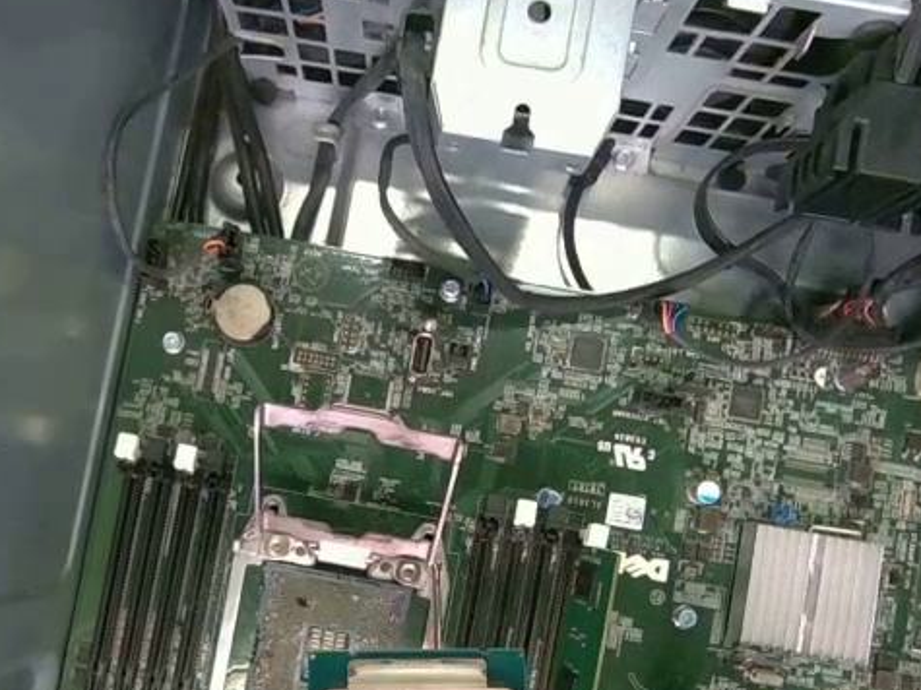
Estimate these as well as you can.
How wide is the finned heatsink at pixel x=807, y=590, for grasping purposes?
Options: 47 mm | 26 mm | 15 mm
47 mm
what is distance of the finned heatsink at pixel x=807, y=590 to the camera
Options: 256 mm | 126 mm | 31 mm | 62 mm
256 mm
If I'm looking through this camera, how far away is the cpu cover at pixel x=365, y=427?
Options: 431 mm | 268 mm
268 mm
